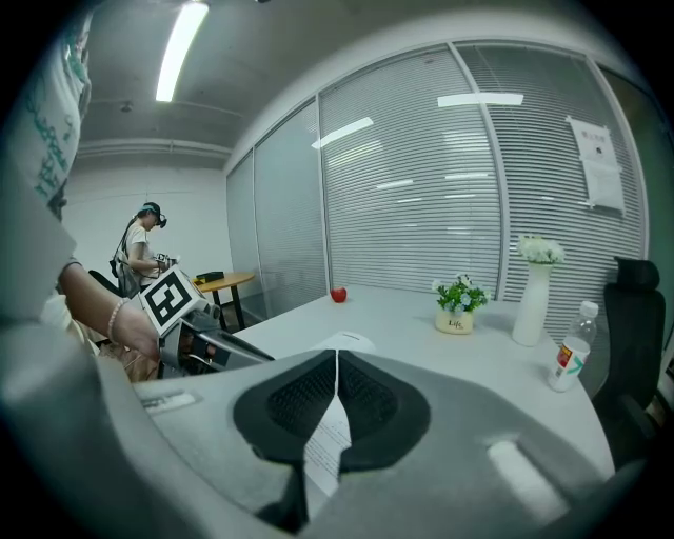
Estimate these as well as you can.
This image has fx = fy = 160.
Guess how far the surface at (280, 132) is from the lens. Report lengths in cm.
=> approximately 133.0 cm
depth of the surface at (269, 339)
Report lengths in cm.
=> approximately 49.2 cm
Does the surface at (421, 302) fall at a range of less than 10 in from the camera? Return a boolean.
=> false
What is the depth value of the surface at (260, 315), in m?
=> approximately 2.207 m
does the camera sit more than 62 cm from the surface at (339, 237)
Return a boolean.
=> true
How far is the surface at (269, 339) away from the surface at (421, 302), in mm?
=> approximately 684 mm
